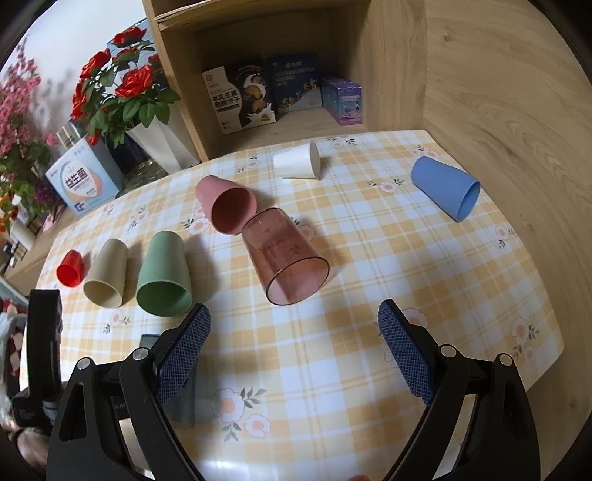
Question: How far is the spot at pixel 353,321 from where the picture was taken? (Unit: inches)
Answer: 9.0 in.

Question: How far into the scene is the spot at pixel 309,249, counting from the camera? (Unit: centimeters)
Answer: 21.5 cm.

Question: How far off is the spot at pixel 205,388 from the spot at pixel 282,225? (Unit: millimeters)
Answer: 201 mm.

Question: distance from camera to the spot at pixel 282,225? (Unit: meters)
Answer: 0.241 m.

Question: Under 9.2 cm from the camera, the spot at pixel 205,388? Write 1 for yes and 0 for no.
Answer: 0

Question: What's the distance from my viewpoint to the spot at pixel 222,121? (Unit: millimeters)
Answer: 595 mm.

